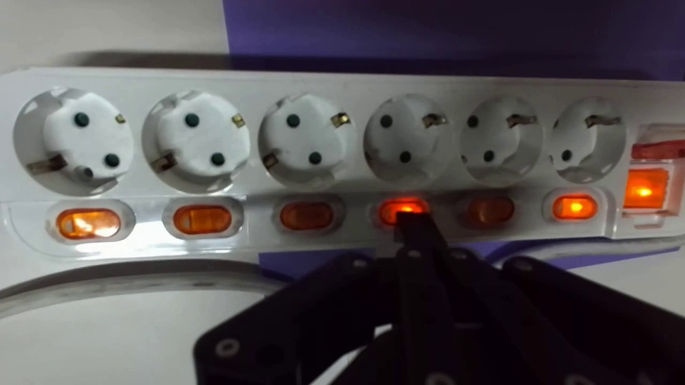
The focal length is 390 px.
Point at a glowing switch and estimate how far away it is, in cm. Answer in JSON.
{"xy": [398, 204], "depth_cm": 17.0}
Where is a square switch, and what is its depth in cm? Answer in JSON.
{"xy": [646, 184], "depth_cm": 19.0}
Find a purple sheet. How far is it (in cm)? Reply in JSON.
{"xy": [455, 32], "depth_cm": 19.8}
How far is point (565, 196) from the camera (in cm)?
18.2
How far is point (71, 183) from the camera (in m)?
0.155
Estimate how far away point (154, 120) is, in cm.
15.2
